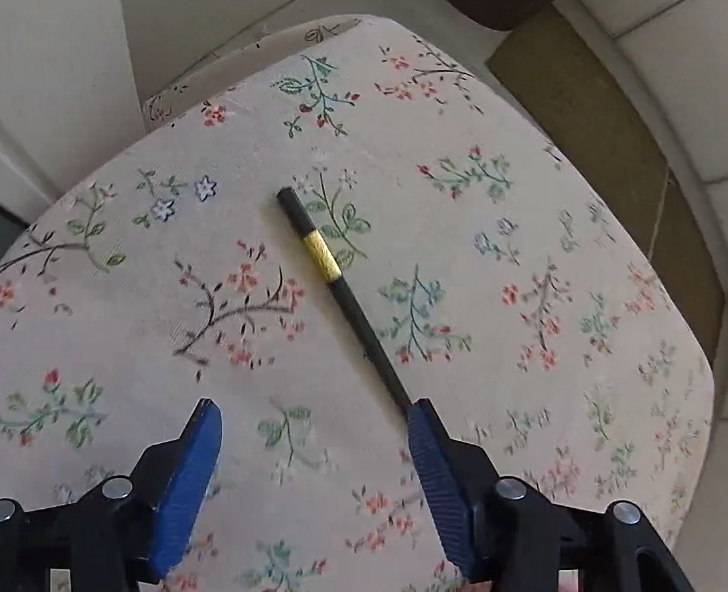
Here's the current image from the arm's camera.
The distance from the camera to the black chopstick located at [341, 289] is 16.7 cm.
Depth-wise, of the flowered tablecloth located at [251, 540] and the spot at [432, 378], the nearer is the flowered tablecloth located at [251, 540].
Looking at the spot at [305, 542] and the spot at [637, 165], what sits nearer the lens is the spot at [305, 542].
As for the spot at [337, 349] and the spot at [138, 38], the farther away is the spot at [138, 38].
